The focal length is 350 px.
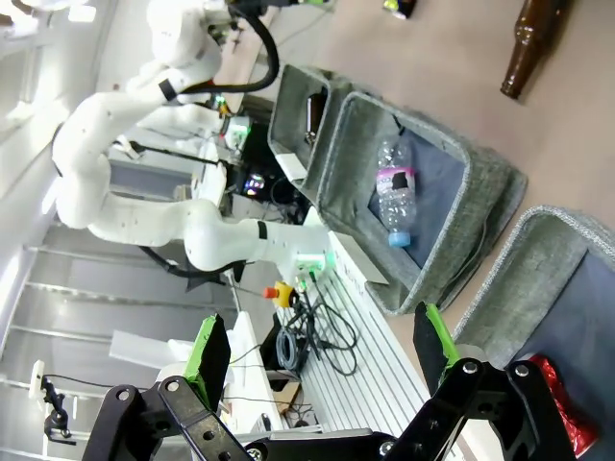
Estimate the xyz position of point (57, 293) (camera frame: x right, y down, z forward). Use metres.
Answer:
(-2.401, 0.541, 2.745)

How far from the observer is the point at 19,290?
7.934 ft

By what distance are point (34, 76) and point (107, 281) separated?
2174 millimetres

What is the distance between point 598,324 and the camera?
0.253m

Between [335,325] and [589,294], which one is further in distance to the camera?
[335,325]

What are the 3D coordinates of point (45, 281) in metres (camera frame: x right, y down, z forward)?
(-2.575, 0.441, 2.765)

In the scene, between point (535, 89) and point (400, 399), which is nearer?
point (535, 89)

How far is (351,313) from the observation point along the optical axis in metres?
0.860

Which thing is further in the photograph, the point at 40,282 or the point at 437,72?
the point at 40,282

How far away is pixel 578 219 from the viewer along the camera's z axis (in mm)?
219

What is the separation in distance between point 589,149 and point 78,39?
4320mm

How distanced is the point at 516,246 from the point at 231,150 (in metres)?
1.940

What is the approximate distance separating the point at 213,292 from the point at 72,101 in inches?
111.49

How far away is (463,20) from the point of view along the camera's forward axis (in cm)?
44.9

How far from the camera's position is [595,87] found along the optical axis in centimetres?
26.9

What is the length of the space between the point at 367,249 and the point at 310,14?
2464 millimetres

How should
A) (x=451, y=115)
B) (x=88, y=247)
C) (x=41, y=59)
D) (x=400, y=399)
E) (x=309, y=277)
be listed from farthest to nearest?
(x=88, y=247), (x=41, y=59), (x=309, y=277), (x=400, y=399), (x=451, y=115)

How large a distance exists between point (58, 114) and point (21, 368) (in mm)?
2574

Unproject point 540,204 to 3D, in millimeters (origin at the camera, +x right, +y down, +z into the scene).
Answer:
(264, -37, 338)

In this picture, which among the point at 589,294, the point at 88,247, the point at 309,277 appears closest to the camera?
the point at 589,294

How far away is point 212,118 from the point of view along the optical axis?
1.883 meters

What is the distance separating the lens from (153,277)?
11.811ft

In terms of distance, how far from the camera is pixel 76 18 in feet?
8.484
